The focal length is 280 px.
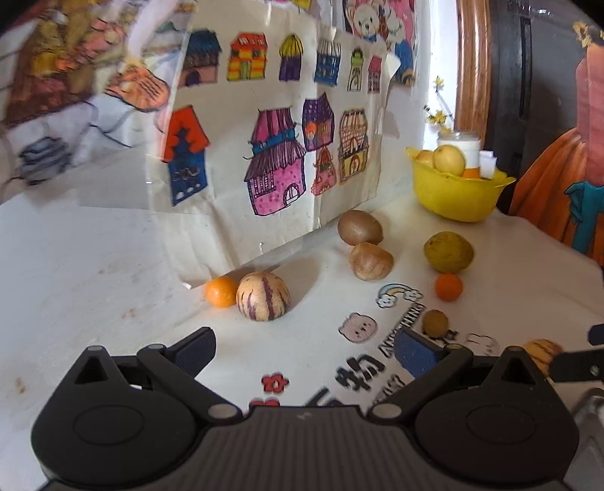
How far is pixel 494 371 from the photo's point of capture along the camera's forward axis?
70mm

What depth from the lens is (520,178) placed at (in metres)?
0.605

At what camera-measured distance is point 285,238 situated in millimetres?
323

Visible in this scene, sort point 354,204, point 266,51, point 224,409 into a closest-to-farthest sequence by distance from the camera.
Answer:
1. point 224,409
2. point 266,51
3. point 354,204

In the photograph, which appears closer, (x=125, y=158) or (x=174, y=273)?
(x=125, y=158)

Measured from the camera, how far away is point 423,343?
0.341 feet

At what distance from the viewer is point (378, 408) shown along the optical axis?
0.062 m

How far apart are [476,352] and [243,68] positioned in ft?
1.135

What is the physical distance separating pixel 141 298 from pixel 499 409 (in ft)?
0.870

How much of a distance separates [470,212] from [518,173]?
0.405 m

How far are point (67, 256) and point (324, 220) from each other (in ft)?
0.985

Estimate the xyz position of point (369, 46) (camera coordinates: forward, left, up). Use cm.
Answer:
(29.9, -9.1, 30.1)

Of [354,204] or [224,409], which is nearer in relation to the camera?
[224,409]

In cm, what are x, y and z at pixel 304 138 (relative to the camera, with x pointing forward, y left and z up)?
(28.9, 0.0, 13.6)

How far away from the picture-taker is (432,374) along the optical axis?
75 mm

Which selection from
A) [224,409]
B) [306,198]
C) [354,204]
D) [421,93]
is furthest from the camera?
[421,93]

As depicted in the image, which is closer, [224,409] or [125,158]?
[224,409]

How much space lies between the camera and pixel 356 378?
0.220 meters

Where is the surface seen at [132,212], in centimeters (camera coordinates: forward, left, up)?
(19.2, 13.9, 4.0)

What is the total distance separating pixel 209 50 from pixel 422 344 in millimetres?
244

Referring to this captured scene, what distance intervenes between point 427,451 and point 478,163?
0.510 metres

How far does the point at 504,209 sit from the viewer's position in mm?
686

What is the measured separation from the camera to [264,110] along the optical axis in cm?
23.9
